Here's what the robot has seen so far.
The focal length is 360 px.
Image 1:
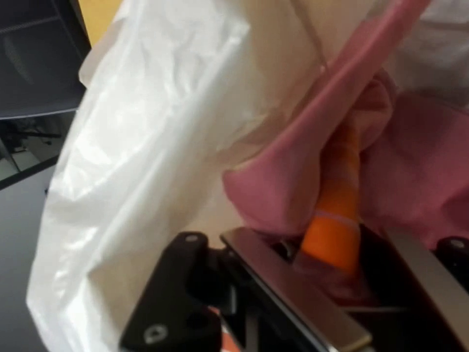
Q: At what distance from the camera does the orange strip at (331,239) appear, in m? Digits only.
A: 0.125
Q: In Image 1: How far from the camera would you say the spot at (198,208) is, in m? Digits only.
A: 0.156
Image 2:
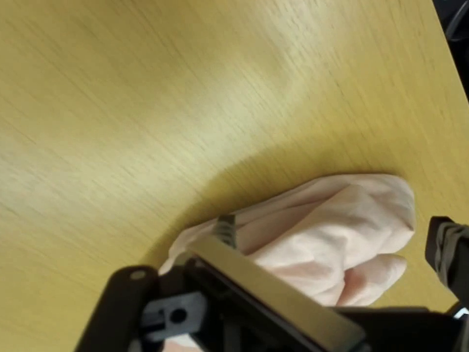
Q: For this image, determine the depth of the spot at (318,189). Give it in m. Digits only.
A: 0.270
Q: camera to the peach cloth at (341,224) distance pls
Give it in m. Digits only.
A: 0.229
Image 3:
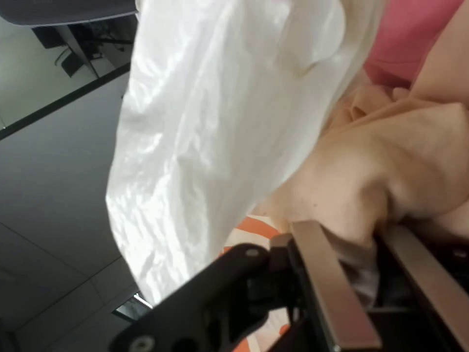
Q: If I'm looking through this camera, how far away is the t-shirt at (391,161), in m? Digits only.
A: 0.114
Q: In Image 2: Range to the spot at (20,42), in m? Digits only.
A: 0.202
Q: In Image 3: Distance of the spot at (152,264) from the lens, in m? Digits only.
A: 0.162
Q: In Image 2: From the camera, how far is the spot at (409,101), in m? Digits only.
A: 0.251
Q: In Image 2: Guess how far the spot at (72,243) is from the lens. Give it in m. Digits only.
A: 0.270
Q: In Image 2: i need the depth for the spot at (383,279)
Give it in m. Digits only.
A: 0.253
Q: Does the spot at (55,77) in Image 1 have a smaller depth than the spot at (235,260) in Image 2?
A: No.
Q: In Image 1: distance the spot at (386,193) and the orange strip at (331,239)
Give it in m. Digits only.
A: 0.065
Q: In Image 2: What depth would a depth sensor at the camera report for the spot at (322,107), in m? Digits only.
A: 0.245
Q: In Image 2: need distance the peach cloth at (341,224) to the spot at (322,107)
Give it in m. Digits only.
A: 0.081
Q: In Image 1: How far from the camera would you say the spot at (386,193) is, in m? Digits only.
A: 0.174
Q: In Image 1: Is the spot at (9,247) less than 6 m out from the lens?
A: Yes.
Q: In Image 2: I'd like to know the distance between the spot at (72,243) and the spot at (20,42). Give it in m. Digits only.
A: 0.138
